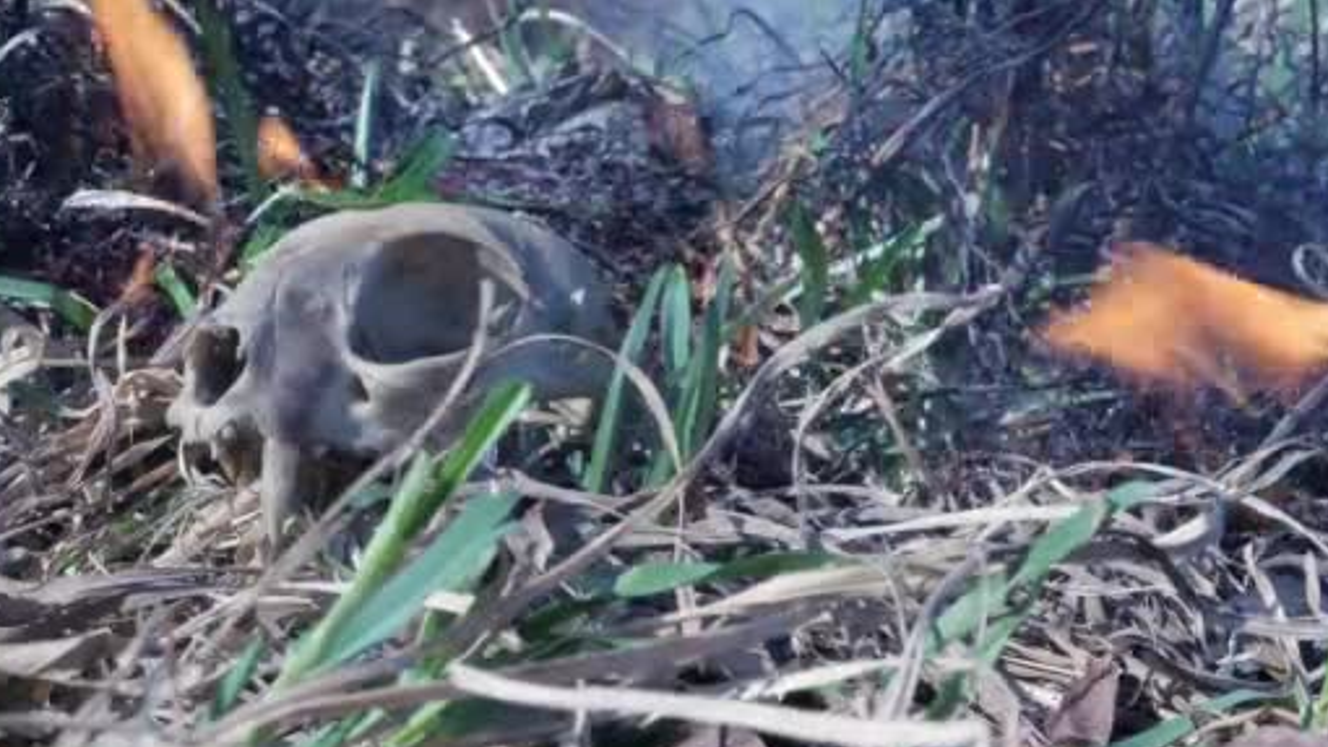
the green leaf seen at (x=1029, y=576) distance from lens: 54.2cm
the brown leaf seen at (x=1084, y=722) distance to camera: 58.8cm
